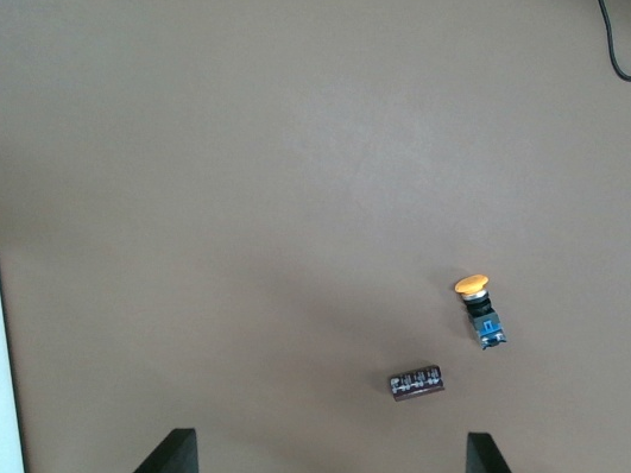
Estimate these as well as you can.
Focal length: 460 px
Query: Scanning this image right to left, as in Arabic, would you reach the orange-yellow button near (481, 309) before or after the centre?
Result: Before
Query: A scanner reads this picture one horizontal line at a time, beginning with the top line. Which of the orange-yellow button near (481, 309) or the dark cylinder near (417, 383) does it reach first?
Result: The orange-yellow button
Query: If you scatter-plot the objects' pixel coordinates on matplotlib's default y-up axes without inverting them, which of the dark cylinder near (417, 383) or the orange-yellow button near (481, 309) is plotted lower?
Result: The orange-yellow button
